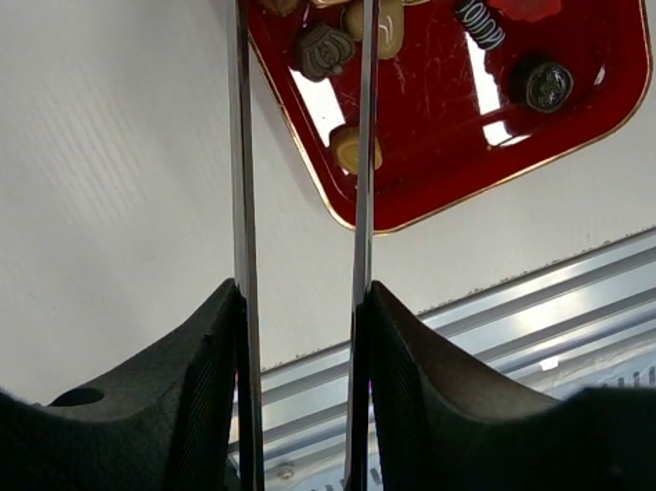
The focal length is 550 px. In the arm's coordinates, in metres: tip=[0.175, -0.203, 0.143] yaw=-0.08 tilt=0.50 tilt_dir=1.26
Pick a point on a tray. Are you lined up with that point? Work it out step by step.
Tray: pixel (451, 130)
Where the gripper would land: (270, 165)
Gap right in the picture ≈ 0.091 m
Gap up in the picture ≈ 0.016 m
Picture right, in the arm's axes = (cos(yaw), sin(yaw)) = (cos(-0.08), sin(-0.08)) = (0.997, -0.080)
Picture up, in the arm's axes = (-sin(yaw), cos(yaw)) = (0.080, 0.997)
Move = gap right * picture right + gap up * picture up = 0.091 * (0.997, -0.080) + 0.016 * (0.080, 0.997) = (0.092, 0.009) m
Goal = tip + move = (0.175, -0.203) + (0.092, 0.009) = (0.267, -0.194) m
Distance to move = sqrt(0.092^2 + 0.009^2) = 0.092 m
Lined up (within 0.02 m)? 0.092 >= 0.02, so no
